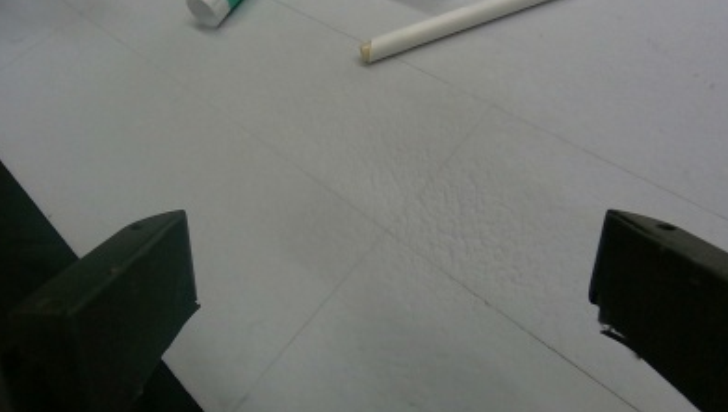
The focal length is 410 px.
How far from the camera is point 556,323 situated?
0.165 m

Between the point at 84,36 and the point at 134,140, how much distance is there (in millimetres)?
123

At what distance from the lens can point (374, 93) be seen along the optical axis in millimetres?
232

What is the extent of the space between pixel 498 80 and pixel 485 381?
0.513 ft

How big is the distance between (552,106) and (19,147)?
0.319 m

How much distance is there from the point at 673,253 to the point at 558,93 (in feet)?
0.547

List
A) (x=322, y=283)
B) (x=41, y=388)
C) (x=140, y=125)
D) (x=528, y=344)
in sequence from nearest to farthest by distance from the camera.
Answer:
(x=41, y=388)
(x=528, y=344)
(x=322, y=283)
(x=140, y=125)

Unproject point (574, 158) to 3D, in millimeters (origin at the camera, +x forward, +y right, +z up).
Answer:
(198, 103, 23)

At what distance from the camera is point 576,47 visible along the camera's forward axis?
0.756 ft

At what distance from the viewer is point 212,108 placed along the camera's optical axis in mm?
242

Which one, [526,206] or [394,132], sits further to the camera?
[394,132]

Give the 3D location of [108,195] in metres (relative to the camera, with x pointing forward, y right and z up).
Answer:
(0.222, -0.143, 0.006)

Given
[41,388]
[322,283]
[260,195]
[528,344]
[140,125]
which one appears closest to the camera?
[41,388]

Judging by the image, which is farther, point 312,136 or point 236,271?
point 312,136

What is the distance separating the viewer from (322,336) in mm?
174

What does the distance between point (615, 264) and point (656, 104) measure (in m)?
0.166

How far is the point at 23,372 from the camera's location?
5.3 cm

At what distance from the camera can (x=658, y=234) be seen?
3.09 inches

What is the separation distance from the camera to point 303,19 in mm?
269

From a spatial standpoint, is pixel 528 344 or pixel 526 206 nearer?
pixel 528 344

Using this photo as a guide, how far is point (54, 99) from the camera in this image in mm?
263

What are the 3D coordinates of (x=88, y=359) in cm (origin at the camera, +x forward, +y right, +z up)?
(5.7, -4.0, -2.2)

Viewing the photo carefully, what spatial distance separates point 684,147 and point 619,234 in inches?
5.96
